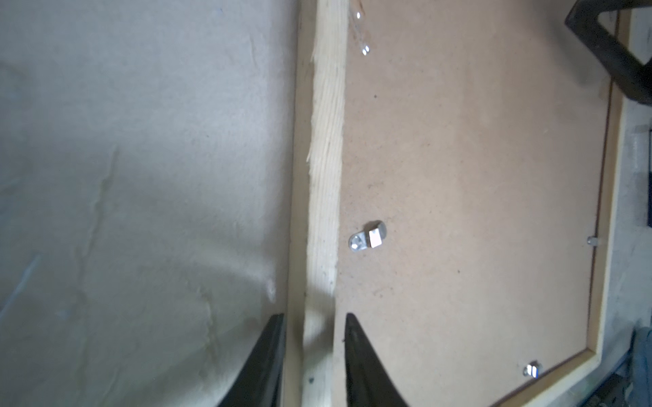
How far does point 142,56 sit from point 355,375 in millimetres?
124

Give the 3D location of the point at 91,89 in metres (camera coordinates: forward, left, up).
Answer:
(0.075, 0.073, 0.033)

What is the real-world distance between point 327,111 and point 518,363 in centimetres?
25.9

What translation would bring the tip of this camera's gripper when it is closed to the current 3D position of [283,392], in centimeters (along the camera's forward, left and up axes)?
(0.4, 1.2, -2.8)

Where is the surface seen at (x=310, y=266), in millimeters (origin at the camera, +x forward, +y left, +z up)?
(84, 1, -24)

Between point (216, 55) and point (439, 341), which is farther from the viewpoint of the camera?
point (439, 341)

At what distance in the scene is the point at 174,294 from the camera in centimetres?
8.8

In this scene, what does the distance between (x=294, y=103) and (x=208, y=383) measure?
117 mm

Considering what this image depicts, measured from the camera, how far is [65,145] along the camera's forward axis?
7.3cm

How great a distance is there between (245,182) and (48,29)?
2.89 inches

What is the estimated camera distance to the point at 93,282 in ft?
0.255

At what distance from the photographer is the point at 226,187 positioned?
9.3 centimetres

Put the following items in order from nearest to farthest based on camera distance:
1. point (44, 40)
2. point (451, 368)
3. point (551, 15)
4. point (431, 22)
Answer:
point (44, 40)
point (431, 22)
point (451, 368)
point (551, 15)

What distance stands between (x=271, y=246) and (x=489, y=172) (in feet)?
0.521

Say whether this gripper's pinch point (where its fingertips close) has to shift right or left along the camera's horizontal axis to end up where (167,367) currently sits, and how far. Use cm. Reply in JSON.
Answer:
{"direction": "left", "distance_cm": 5.5}

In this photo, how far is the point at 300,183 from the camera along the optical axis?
94mm

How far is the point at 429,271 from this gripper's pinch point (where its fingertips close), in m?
0.088

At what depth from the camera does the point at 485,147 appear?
0.157m

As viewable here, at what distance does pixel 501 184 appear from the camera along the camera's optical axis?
167 mm

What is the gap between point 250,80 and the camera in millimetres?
94

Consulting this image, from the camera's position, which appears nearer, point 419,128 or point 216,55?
point 216,55

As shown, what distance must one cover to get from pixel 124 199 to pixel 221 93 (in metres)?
0.051

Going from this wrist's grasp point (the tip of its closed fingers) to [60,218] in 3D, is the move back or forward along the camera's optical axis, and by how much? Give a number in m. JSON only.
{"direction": "back", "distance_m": 0.020}

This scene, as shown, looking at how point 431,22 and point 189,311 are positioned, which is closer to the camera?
point 189,311

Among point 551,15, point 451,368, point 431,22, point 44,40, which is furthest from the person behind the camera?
point 551,15

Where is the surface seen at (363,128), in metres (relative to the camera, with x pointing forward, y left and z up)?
(0.117, -0.026, 0.033)

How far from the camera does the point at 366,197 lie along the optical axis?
120 mm
